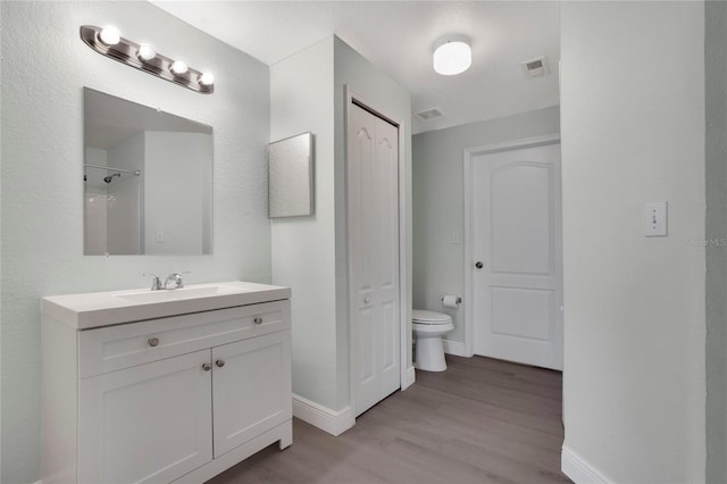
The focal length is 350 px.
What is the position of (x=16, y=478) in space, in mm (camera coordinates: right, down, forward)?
(-1361, 929, 1387)

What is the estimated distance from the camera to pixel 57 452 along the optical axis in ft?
4.27

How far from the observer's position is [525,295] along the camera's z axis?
3.15 meters

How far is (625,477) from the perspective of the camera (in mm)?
1344

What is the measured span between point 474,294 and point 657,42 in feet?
8.13

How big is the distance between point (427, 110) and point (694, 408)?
2.64 meters

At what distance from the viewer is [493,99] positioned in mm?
2875

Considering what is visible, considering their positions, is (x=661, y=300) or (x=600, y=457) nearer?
(x=661, y=300)

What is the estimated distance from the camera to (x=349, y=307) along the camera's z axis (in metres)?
2.10

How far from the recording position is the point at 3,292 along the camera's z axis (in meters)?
1.35

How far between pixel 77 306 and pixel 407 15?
1.99 metres

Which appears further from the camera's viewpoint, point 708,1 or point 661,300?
point 661,300

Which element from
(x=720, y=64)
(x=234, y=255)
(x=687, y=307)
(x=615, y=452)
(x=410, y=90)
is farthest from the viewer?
(x=410, y=90)

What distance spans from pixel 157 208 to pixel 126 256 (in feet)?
0.94

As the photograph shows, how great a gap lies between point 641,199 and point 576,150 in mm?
372

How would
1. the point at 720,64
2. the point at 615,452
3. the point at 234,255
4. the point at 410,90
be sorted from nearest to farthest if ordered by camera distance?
the point at 720,64 < the point at 615,452 < the point at 234,255 < the point at 410,90

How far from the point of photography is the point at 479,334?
339 cm

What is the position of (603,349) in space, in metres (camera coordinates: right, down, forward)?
(0.96, 0.43, 1.42)

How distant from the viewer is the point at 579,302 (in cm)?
152

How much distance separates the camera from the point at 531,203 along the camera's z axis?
3117 mm

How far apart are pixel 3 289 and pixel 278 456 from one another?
1.37 metres

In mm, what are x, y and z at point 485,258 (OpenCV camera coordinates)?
(1158, 156, 3354)
